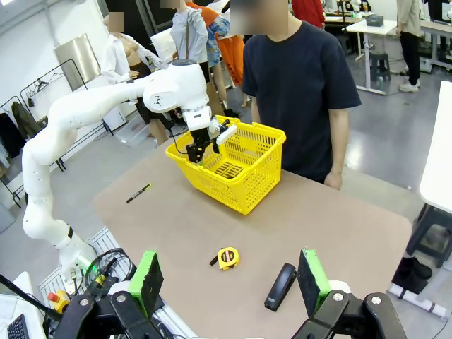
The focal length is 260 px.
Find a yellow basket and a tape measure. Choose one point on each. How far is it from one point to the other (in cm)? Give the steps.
Yellow basket: at (248, 183), depth ≈ 72.0 cm
Tape measure: at (228, 258), depth ≈ 68.3 cm
Offset across the image ≈ 21.2 cm
Depth offset = 72.0 - 68.3 = 3.7 cm
Total distance = √(offset across the image² + depth offset²) = √(21.2² + 3.7²) = 21.5 cm
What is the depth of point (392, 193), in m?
1.75
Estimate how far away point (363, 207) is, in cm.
69.3
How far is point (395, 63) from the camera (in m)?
3.49
